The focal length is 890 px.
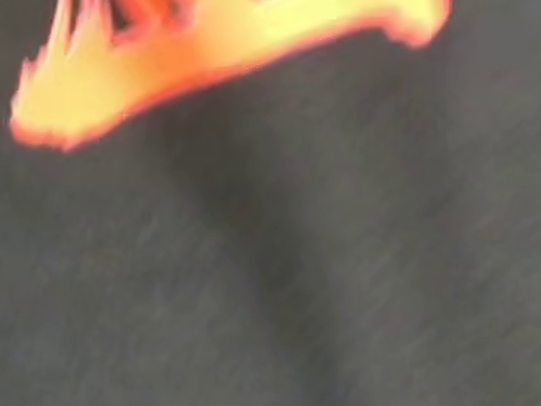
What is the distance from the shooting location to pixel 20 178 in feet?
0.390

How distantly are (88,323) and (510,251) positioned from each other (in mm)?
58

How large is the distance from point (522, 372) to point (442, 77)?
42mm

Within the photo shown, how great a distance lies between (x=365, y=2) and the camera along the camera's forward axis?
11.1cm

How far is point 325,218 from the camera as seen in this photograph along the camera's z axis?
0.119m

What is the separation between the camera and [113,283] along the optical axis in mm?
123

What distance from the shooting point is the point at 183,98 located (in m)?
0.115

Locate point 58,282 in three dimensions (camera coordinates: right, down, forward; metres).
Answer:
(-0.029, 0.011, 0.123)

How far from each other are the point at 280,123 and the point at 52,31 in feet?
0.103

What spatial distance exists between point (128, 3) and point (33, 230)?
34mm

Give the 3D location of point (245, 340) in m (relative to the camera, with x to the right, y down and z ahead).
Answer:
(-0.004, 0.019, 0.124)

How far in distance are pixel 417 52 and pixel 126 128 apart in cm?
3.8

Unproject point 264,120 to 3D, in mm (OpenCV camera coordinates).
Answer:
(-1, -11, 115)

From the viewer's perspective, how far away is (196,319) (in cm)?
12.4

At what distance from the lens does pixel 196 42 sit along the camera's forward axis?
0.113 metres

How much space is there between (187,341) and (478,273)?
0.041 metres

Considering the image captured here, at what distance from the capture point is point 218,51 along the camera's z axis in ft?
0.371

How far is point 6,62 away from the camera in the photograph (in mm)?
114
